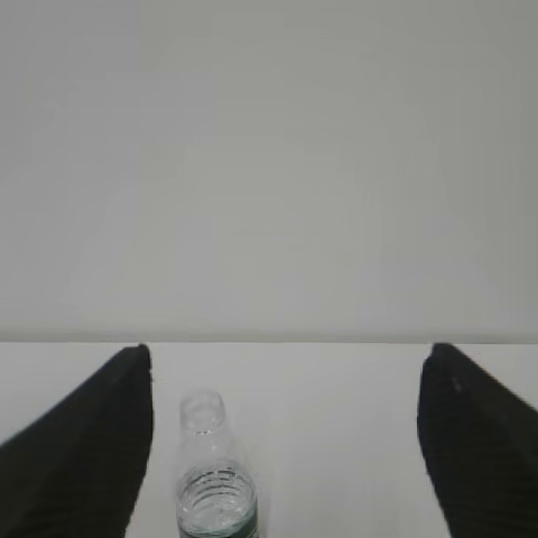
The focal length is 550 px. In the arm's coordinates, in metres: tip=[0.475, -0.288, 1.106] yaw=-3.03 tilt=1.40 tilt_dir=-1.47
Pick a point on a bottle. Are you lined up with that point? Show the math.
Bottle: at (211, 483)
Going straight down, the gripper lands: below the image
Error right in the image ≈ -0.038 m
Error up in the image ≈ 0.142 m
Image right, in the arm's axes = (cos(yaw), sin(yaw)) = (cos(-3.03), sin(-3.03)) = (-0.994, -0.111)
Image up, in the arm's axes = (-sin(yaw), cos(yaw)) = (0.111, -0.994)
Move = error right × image right + error up × image up = -0.038 × (-0.994, -0.111) + 0.142 × (0.111, -0.994) = (0.054, -0.137) m
Goal = tip + move = (0.475, -0.288) + (0.054, -0.137) = (0.529, -0.425) m
Length of the move = √(0.054² + (-0.137)²) = 0.147 m
Lined up (within 0.02 m)? 0.147 ≥ 0.02, so no
